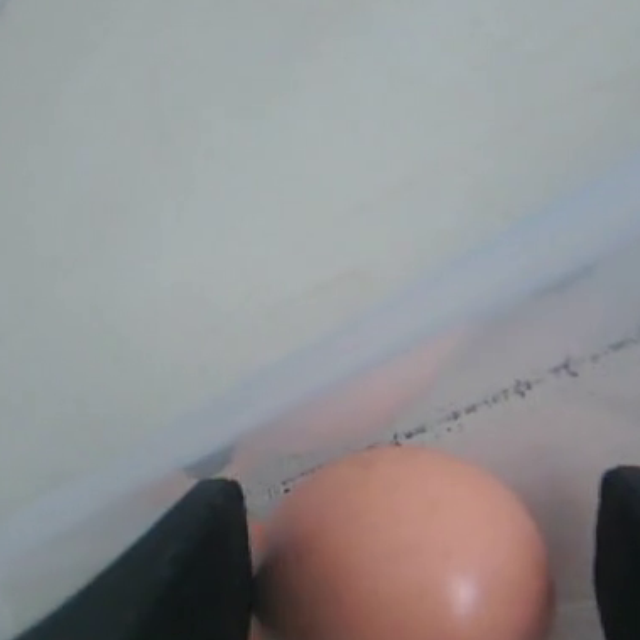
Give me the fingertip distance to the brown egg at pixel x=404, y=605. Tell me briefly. About 1.5 centimetres straight-line.
